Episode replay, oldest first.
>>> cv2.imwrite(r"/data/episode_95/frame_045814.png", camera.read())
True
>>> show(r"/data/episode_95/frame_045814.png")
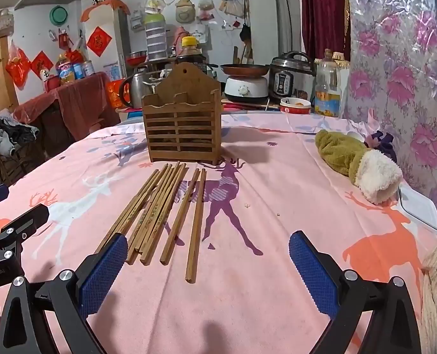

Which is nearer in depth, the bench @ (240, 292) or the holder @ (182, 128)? the bench
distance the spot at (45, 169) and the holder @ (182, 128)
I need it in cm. about 43.0 cm
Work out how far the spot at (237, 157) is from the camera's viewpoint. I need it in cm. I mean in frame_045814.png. about 38.1 cm
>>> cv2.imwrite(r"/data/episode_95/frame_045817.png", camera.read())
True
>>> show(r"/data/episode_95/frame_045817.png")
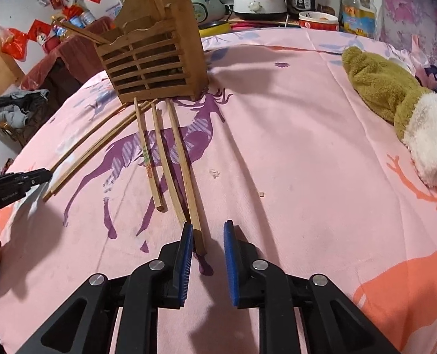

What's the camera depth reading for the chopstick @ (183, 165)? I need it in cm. about 16.8 cm
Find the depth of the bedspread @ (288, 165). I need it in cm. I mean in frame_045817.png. about 14.8 cm
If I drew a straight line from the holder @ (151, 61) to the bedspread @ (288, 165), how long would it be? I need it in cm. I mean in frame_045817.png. about 21.5 cm
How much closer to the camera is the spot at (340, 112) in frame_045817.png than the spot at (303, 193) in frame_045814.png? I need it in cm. 9.3 cm
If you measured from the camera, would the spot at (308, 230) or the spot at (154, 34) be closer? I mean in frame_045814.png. the spot at (308, 230)
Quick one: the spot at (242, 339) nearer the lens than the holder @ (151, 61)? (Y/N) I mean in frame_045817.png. Y
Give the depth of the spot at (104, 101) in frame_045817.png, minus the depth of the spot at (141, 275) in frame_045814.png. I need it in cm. 16.4 cm
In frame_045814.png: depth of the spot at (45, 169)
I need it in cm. about 39.5 cm
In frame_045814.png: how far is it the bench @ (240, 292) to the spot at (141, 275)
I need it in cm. about 9.7 cm
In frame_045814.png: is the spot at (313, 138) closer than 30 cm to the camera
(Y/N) N
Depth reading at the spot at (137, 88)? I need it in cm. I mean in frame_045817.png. about 26.0 cm
